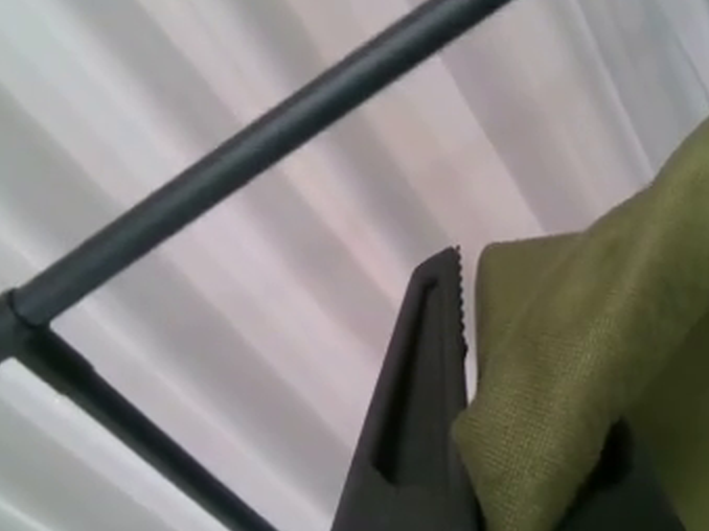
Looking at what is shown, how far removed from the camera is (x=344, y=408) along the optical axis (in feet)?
4.16

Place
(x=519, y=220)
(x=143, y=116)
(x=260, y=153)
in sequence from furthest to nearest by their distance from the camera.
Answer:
(x=519, y=220) > (x=143, y=116) > (x=260, y=153)

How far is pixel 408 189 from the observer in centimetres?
108.3

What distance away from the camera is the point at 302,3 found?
0.94 m

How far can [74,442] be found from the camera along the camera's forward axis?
122.1cm

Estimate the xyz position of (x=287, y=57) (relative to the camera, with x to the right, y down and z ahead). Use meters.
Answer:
(-0.090, -0.292, 0.970)

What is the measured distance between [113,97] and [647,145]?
827mm

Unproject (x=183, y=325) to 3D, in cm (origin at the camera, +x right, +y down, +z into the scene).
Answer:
(-27.8, 10.0, 113.7)

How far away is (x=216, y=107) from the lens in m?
0.99

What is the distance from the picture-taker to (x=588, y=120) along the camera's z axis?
1.07m

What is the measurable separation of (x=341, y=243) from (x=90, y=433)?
555mm

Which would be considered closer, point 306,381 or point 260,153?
point 260,153

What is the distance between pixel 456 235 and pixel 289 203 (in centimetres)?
28.6

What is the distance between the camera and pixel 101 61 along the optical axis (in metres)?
0.94

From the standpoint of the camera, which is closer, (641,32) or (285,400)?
(641,32)

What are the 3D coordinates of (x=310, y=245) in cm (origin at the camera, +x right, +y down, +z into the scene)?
(-6.6, -3.1, 110.4)

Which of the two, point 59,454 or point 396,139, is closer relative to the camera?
point 396,139

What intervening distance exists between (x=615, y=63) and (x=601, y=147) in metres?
0.14

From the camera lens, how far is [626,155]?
3.595 feet

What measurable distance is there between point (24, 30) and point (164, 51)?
17.3 cm

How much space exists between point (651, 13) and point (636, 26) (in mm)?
27

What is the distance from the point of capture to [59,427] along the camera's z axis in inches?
47.34

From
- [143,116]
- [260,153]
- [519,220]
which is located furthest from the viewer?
[519,220]
